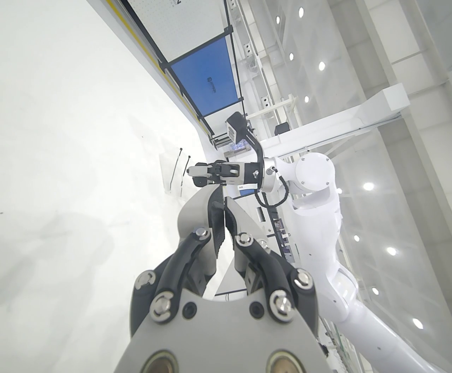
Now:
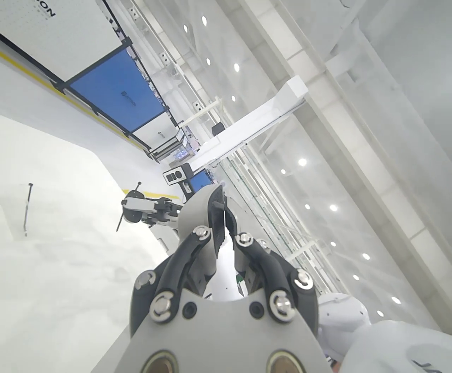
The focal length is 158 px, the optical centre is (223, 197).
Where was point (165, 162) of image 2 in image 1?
[221, 150]
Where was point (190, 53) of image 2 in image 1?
[275, 46]
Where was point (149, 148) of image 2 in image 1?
[213, 134]
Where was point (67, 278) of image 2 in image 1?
hidden
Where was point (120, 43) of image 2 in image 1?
[223, 31]
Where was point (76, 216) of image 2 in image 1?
[190, 184]
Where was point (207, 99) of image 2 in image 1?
[278, 95]
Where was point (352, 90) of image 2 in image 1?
out of view
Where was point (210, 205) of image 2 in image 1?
on the gripper
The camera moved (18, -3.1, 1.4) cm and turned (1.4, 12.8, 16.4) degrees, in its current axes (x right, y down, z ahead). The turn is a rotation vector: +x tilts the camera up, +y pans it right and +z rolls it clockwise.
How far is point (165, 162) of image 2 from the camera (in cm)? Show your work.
Same point in image 1: (221, 150)
Lens distortion: small
Without the rotation = (221, 150) rotated by (-1.4, -12.8, -16.4) degrees = (172, 160)
Shift in x = 172 − 165 = 7 px, too small to triangulate
Depth by eye ≈ 444.8 cm
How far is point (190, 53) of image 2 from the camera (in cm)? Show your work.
Same point in image 1: (275, 46)
Lens distortion: small
Without the rotation = (275, 46) rotated by (-1.4, -12.8, -16.4) degrees = (196, 52)
Shift in x = 196 − 190 = 6 px, too small to triangulate
Depth by eye ≈ 472.6 cm
